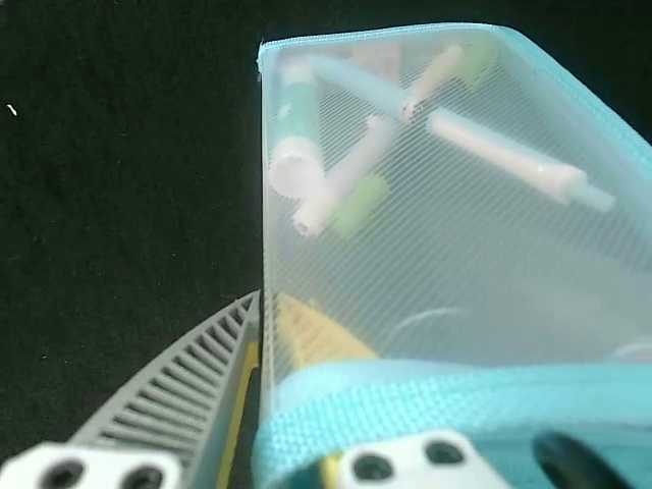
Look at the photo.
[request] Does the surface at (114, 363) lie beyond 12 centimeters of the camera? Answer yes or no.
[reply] Yes.
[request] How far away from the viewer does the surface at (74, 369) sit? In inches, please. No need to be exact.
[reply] 12
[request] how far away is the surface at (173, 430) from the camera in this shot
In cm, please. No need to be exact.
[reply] 8
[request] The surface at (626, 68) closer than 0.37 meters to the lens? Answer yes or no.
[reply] Yes.
